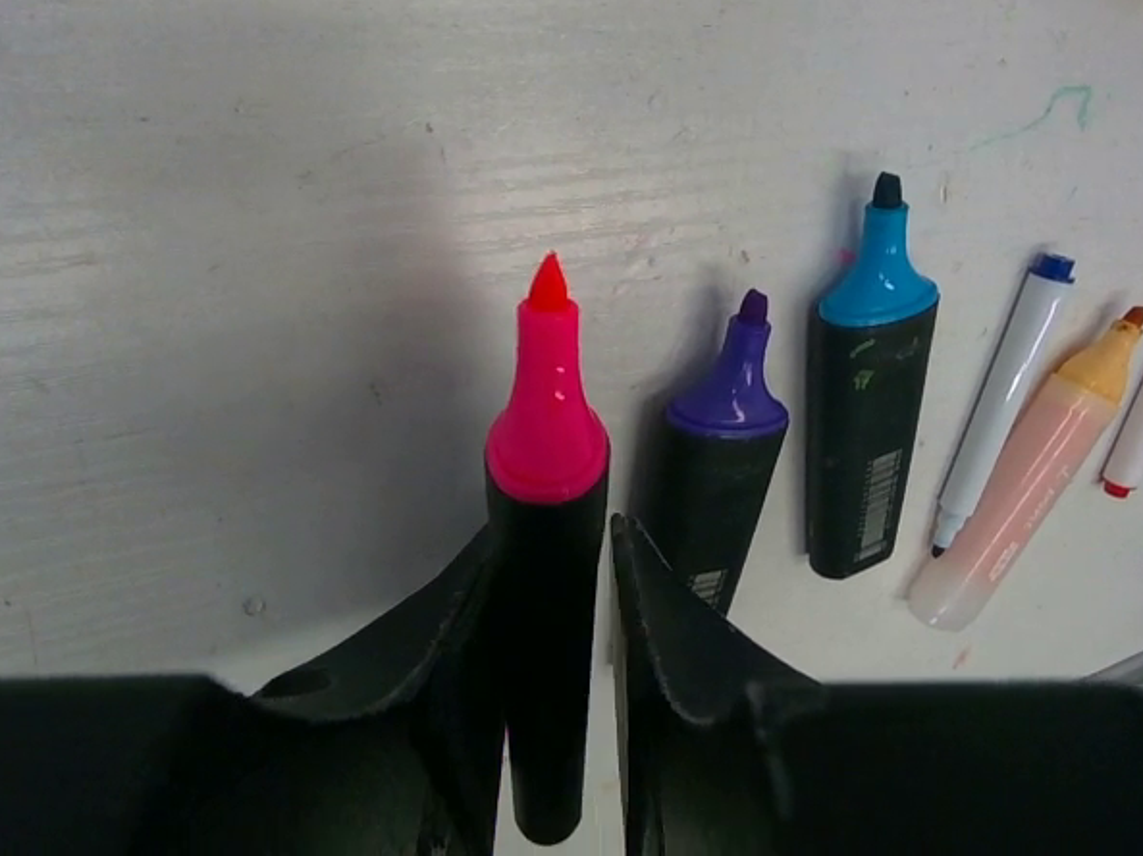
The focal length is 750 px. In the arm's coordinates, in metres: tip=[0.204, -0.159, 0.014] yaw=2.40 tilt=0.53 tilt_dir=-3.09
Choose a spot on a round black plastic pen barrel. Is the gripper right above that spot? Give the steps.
Round black plastic pen barrel: at (870, 336)
Where the gripper would land: (557, 506)
Gap right in the picture ≈ 0.060 m
Gap up in the picture ≈ 0.033 m
Picture right, in the arm's axes = (cos(yaw), sin(yaw)) = (cos(2.40), sin(2.40)) = (-0.737, 0.675)
Picture up, in the arm's axes = (-sin(yaw), cos(yaw)) = (-0.675, -0.737)
Move = gap right * picture right + gap up * picture up = 0.060 * (-0.737, 0.675) + 0.033 * (-0.675, -0.737) = (-0.066, 0.016) m
Goal = tip + move = (0.204, -0.159) + (-0.066, 0.016) = (0.138, -0.143) m
Distance to move = sqrt((-0.066)^2 + 0.016^2) = 0.068 m
Lined up (within 0.02 m)? 0.068 >= 0.02, so no
